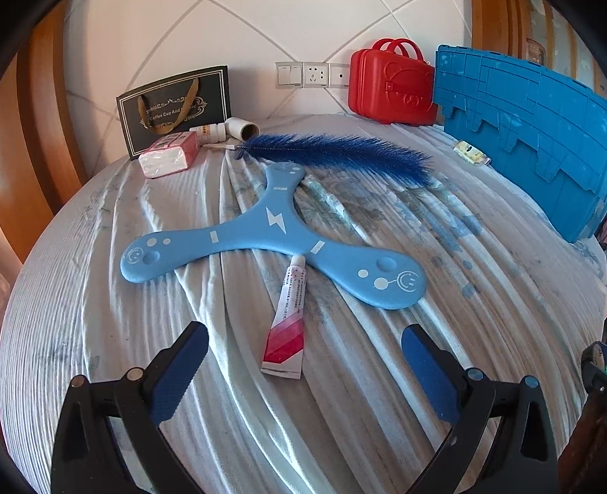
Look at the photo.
Depth-wise, the boomerang near x=266, y=235 exceeds the cloth near x=437, y=304 by 45mm.
As the crow flies, the point at x=268, y=89 to the point at x=445, y=187 is 553mm.
Along the camera's viewing axis, the point at x=200, y=332 is 96mm out.
In this image, the depth of the point at x=268, y=89 is roughly 570mm.
Out of the point at x=445, y=187 and the point at x=276, y=450, the one further from the camera is the point at x=445, y=187.
The real-world distance between the boomerang near x=266, y=235 and the point at x=200, y=332 is approximately 123mm.
